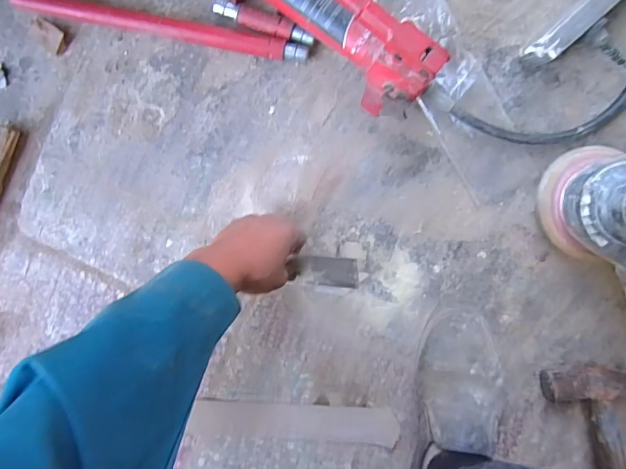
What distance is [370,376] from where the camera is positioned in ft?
2.06

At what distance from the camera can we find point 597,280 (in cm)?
60.7

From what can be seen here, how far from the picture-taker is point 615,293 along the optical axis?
603mm

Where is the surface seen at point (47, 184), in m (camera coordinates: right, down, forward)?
(-0.403, -0.077, 0.609)

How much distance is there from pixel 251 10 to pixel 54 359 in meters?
0.49

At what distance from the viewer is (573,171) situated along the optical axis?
55.7cm

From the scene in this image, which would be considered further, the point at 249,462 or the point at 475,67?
the point at 249,462

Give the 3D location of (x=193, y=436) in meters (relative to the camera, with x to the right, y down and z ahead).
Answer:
(-0.176, 0.286, 0.645)

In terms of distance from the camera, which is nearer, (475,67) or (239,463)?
(475,67)

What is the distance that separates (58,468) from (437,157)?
0.53 meters

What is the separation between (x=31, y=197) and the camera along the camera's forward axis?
61.3 cm

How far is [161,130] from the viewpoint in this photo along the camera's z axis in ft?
1.97

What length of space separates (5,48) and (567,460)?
3.260ft

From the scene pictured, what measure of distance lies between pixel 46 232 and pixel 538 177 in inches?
27.58

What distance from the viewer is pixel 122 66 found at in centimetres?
59.1

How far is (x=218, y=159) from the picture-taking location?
0.60m

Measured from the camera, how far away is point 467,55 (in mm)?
580

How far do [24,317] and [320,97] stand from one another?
552 mm

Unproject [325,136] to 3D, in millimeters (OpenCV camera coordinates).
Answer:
(16, -142, 597)

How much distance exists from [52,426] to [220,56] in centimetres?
50.1
